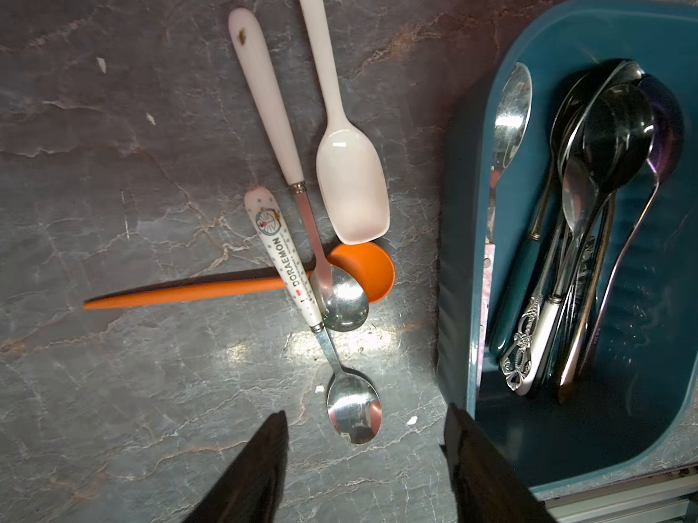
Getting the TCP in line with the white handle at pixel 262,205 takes 5.4 centimeters left and 4.3 centimeters up.
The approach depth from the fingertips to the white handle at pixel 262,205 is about 8.3 centimeters.
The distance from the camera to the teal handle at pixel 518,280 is 21.0 centimeters.
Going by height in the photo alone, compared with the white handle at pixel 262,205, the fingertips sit lower.
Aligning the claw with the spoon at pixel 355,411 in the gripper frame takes 0.9 centimeters left and 9.1 centimeters down.
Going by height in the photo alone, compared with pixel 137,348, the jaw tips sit lower.
